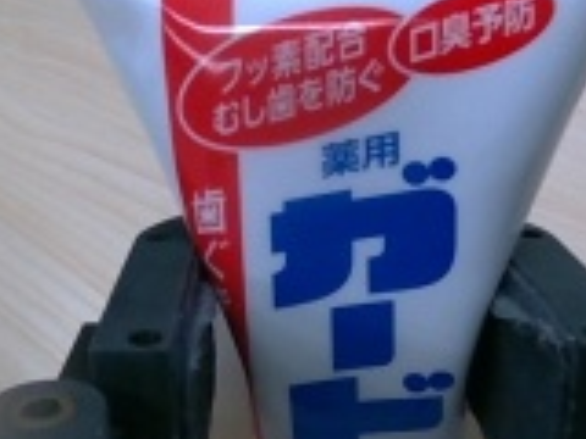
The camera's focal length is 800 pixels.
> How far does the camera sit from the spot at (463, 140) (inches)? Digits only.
3.0
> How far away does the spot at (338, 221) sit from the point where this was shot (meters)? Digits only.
0.079
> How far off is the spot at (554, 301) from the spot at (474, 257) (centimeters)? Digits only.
0.9
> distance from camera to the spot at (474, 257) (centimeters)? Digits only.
8.2
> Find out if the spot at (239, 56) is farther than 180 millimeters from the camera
Nope.
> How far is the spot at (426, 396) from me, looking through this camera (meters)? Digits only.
0.087
